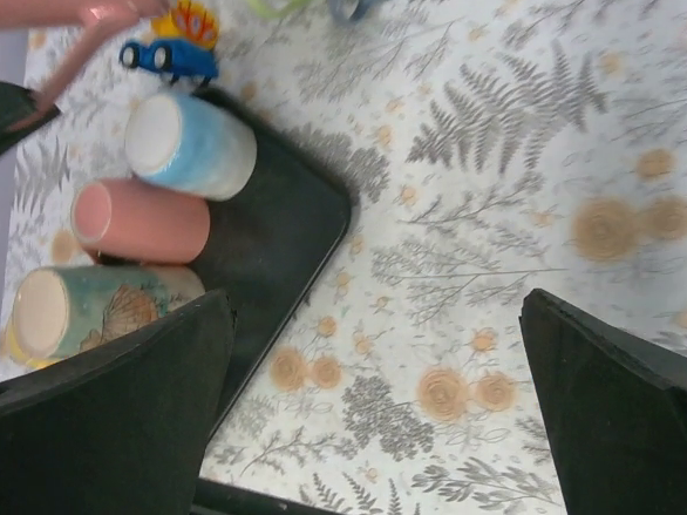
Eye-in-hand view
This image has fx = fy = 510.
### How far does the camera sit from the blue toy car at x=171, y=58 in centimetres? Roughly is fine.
49

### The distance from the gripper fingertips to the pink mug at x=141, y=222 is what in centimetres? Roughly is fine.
37

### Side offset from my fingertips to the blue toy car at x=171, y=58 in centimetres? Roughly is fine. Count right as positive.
-20

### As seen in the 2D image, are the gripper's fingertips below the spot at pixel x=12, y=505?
no

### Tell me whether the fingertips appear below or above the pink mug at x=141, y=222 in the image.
below

